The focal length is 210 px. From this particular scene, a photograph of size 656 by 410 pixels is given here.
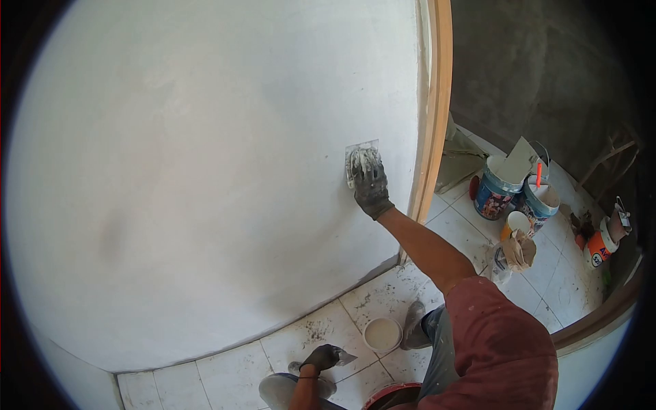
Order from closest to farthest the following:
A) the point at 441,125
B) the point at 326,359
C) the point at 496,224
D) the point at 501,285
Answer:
the point at 326,359 → the point at 441,125 → the point at 501,285 → the point at 496,224

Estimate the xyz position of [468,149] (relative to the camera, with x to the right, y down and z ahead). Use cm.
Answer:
(134.2, -51.1, 166.8)

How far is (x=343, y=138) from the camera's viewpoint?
454mm

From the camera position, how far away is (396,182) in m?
0.640

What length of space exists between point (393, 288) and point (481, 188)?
873 mm

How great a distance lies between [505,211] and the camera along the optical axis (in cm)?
108.2

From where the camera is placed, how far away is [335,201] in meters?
0.566

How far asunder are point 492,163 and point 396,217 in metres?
1.127

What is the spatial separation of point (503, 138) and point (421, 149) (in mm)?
2274

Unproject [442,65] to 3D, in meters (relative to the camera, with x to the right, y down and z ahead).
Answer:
(0.289, -0.350, 0.396)

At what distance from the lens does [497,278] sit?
2.755 ft

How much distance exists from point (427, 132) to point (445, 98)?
11.9 cm

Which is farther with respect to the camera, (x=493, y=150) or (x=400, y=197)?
(x=493, y=150)

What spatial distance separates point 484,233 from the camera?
1118 mm

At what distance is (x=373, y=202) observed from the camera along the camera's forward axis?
0.511 m

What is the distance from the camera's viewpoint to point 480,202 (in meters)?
1.158

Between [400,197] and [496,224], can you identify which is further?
[496,224]

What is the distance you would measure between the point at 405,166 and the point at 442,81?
0.285 m

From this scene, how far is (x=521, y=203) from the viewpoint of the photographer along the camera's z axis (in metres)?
0.991

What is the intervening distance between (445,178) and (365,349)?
4.414 ft

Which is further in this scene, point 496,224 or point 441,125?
point 496,224

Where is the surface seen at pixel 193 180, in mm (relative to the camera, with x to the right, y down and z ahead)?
(-248, -40, 326)

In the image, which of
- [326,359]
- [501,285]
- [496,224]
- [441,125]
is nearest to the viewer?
[326,359]
